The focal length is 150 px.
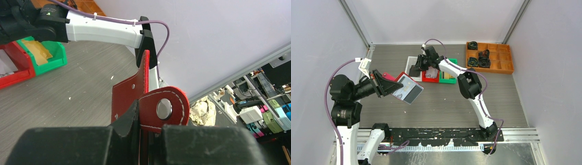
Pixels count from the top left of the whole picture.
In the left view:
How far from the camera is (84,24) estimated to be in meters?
0.330

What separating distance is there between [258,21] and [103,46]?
757mm

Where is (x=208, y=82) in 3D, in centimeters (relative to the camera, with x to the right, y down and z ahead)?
(37.9, -0.7, 88.9)

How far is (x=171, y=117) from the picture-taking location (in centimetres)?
8.4

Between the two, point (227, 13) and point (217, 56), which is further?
point (217, 56)

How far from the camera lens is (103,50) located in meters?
0.785

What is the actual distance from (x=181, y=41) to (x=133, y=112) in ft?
2.613

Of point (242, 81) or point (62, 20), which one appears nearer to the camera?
point (62, 20)

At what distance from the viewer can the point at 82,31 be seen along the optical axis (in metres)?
0.339

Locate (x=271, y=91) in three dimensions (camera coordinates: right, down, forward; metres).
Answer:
(3.475, 0.222, 4.045)

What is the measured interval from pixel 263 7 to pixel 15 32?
0.881 metres

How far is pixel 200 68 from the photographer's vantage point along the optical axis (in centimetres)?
86.6

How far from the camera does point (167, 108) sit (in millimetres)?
86

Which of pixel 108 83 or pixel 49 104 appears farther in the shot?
pixel 108 83

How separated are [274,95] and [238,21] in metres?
4.574

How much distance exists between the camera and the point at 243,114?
4.167 metres

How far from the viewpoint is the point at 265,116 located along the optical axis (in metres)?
4.101
